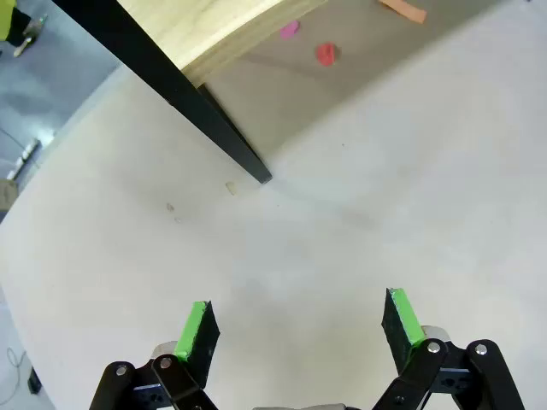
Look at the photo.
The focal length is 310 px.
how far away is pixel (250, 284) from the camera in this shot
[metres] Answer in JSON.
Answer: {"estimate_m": 0.243}
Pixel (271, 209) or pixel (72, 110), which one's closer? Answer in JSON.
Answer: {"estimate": "pixel (271, 209)"}
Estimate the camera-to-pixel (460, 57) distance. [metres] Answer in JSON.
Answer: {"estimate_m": 0.233}
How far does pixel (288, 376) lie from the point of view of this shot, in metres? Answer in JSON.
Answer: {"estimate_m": 0.228}
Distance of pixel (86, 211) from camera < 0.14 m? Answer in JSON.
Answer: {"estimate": false}
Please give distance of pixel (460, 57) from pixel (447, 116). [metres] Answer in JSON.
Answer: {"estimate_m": 0.070}
